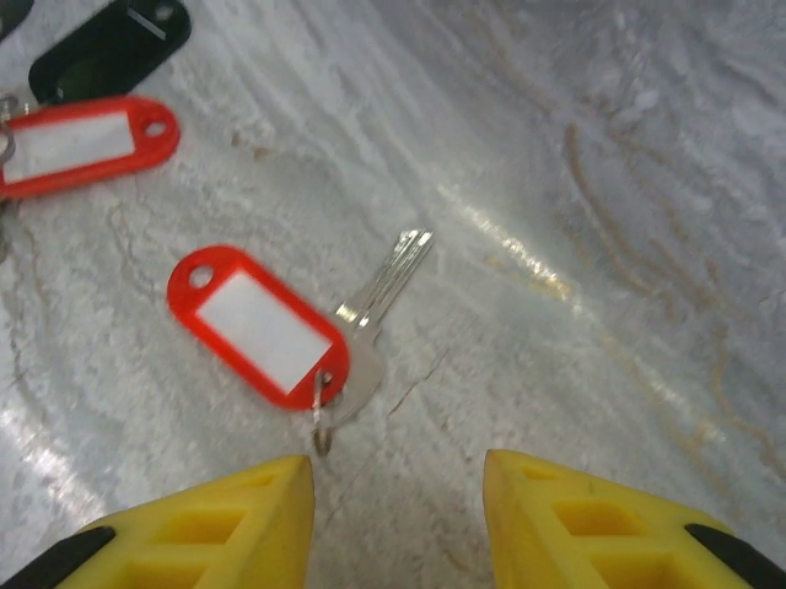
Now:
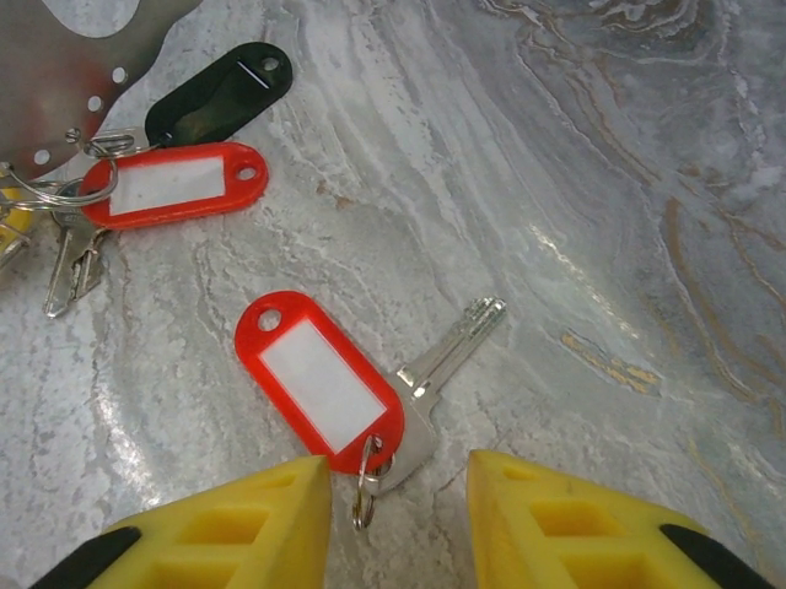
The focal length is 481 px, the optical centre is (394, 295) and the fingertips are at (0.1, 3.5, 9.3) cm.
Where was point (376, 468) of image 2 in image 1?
[329, 400]
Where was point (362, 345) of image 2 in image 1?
[299, 289]
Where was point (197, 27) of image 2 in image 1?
out of view
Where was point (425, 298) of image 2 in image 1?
[355, 238]
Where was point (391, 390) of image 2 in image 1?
[333, 328]
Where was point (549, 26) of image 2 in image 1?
out of view
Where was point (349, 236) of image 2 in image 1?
[271, 185]
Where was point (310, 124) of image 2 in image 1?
[214, 75]
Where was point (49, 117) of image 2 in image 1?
out of view
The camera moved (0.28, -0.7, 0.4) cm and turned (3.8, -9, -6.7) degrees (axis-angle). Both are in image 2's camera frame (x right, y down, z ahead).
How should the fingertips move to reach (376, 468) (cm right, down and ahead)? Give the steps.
Same point in image 1: (329, 400)
Lens distortion: small
Without the rotation = (329, 400) rotated by (-3.8, 9, 6.7) degrees = (391, 429)
Shift in y = 429 − 468 = -39 px
Pixels from centre = 429 − 295 = 134 px
Depth = (focal length × move down − pixels from centre × move ahead) ÷ shift = (481 × (-0.7) − 134 × 0.4) ÷ (-39) = (-336.7 − 53.6) ÷ (-39) = -390.3 ÷ (-39) = 10.0 cm
Right of the camera = (x − centre x) × depth ÷ focal length = (376 − 394) × 10.0 ÷ 481 = -0.4 cm
Down from the camera = (y − centre y) × depth ÷ focal length = (468 − 295) × 10.0 ÷ 481 = 3.6 cm
From the fingertips = (right, down, depth) − fingertips = (-0.4, 3.6, 10.0) − (0.1, 3.5, 9.3) = (-0.5, 0.1, 0.7) cm
If I closed now, would that point be between the fingertips? maybe
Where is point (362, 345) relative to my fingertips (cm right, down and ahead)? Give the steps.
Same point in image 1: (299, 289)
Lens distortion: small
Without the rotation = (299, 289) rotated by (-3.8, 9, 6.7) degrees = (375, 314)
Shift in y = 314 − 345 = -31 px
Pixels from centre = 314 − 295 = 19 px
Depth = (focal length × move down − pixels from centre × move ahead) ÷ shift = (481 × (-0.7) − 19 × 0.4) ÷ (-31) = (-336.7 − 7.6) ÷ (-31) = -344.3 ÷ (-31) = 11.1 cm
Right of the camera = (x − centre x) × depth ÷ focal length = (362 − 394) × 11.1 ÷ 481 = -0.7 cm
Down from the camera = (y − centre y) × depth ÷ focal length = (345 − 295) × 11.1 ÷ 481 = 1.2 cm
From the fingertips = (right, down, depth) − fingertips = (-0.7, 1.2, 11.1) − (0.1, 3.5, 9.3) = (-0.8, -2.3, 1.8) cm
If I closed now, would that point be between the fingertips? no
